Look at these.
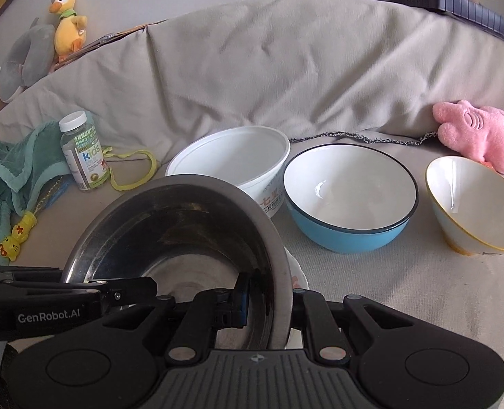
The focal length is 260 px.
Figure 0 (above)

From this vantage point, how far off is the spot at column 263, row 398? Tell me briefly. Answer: Approximately 40 millimetres.
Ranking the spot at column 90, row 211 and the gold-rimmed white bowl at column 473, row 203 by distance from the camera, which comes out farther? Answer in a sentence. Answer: The spot at column 90, row 211 is more distant.
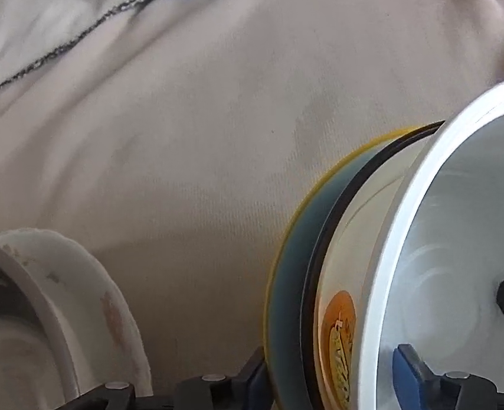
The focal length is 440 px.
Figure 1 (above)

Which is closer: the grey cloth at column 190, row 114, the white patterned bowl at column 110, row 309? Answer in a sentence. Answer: The white patterned bowl sits closer.
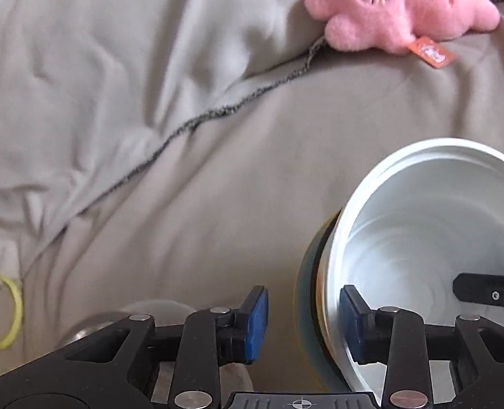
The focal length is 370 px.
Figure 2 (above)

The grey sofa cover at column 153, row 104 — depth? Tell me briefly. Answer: Approximately 443 millimetres.
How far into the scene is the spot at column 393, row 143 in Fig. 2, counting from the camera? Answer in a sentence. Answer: The camera is 328 millimetres from the spot at column 393, row 143 in Fig. 2.
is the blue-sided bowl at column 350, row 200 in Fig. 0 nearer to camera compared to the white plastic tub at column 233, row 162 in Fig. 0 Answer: Yes.
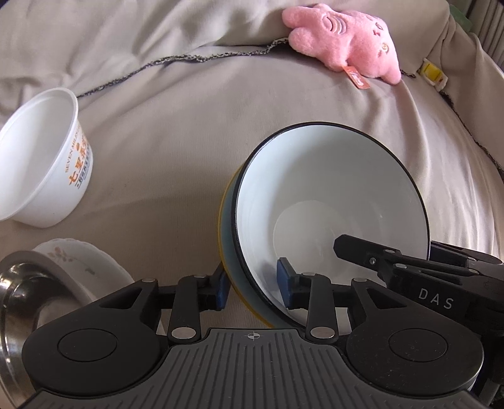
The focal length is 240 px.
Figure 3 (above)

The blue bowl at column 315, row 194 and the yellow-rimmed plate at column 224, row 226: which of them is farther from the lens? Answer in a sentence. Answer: The blue bowl is farther.
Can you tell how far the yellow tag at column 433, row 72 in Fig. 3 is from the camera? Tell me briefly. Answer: 427 millimetres from the camera.
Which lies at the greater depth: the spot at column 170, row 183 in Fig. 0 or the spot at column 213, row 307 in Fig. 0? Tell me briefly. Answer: The spot at column 170, row 183 in Fig. 0, by depth.
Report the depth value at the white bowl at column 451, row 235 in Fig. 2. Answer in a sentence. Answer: It's roughly 160 millimetres from the lens.
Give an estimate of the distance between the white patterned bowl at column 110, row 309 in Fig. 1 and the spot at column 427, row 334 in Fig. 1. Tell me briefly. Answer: Close to 154 millimetres.
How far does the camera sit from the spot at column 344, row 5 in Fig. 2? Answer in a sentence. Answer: It's 377 millimetres away.
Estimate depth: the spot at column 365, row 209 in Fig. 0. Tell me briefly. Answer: About 282 millimetres.
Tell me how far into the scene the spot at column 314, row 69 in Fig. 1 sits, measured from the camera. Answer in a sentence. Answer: I'd estimate 293 millimetres.
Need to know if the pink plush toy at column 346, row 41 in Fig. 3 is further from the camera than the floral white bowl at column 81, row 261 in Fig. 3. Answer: Yes.
